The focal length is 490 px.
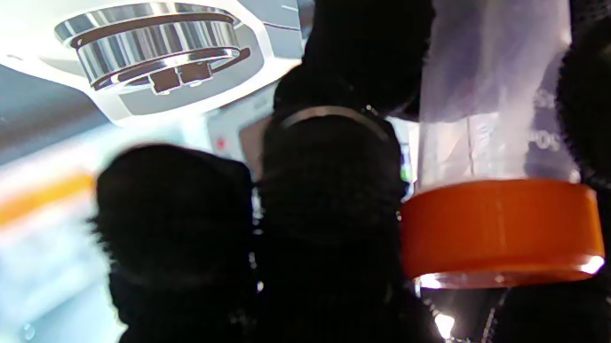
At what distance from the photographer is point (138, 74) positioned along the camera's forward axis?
2.364 ft

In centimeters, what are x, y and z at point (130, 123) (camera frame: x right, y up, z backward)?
(-23.0, 6.6, -71.2)

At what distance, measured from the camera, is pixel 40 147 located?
61.5cm

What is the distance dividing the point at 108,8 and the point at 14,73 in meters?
0.15

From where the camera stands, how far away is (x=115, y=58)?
69.2cm

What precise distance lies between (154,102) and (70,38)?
0.14 metres

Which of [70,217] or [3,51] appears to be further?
[70,217]

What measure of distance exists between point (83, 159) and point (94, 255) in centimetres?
12.2

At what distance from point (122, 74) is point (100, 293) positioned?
0.944ft

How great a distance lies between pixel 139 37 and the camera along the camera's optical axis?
724mm

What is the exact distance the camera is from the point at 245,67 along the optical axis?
91.7 centimetres

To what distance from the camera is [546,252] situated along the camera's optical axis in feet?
0.26

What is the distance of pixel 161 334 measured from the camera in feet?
0.26

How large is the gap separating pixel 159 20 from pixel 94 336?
17.28 inches

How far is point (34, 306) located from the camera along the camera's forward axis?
610 millimetres

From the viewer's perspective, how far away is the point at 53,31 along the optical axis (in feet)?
2.06

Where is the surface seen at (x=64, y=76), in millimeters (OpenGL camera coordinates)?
(-281, 114, -637)

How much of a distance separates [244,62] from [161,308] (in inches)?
34.09

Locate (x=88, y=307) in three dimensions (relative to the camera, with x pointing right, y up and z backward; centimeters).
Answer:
(-26.1, -16.8, -65.9)
